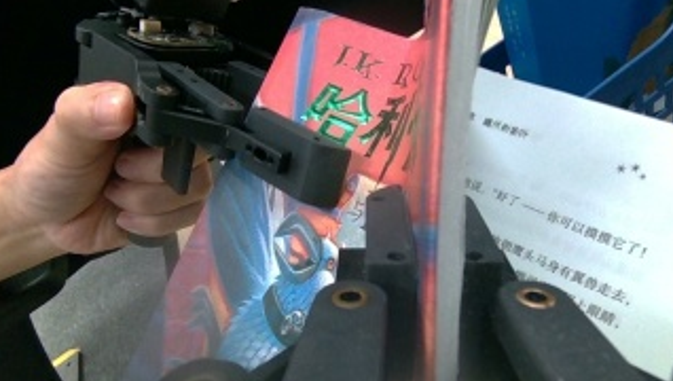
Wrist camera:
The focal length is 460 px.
**Question:** Can you tell how much farther the camera is from the spot at (x=549, y=168) than from the spot at (x=496, y=369)? Use metres. Leave out the unit.
**Answer:** 0.068

**Question:** Would you say the printed page near (x=583, y=197) lies more than 0.06 m from where the camera is?
**Answer:** yes

**Question:** Guess how far the spot at (x=32, y=305) is from the lens. Use metres. Leave out the unit.
**Answer:** 0.366

**Question:** In this image, which is closer: the spot at (x=599, y=284) or the spot at (x=117, y=291)?
**Answer:** spot at (x=599, y=284)

**Question:** Given the spot at (x=544, y=320) and the spot at (x=252, y=219), return the one farther from the camera.
**Answer:** spot at (x=252, y=219)

**Question:** How far is it from the spot at (x=32, y=305) over to the printed page near (x=583, y=197)? Use metres. Leave out the unit.
**Answer:** 0.392

**Question:** What's the 3D distance the spot at (x=599, y=284) to the spot at (x=252, y=219)? Use metres. Leave out the unit.
**Answer:** 0.120

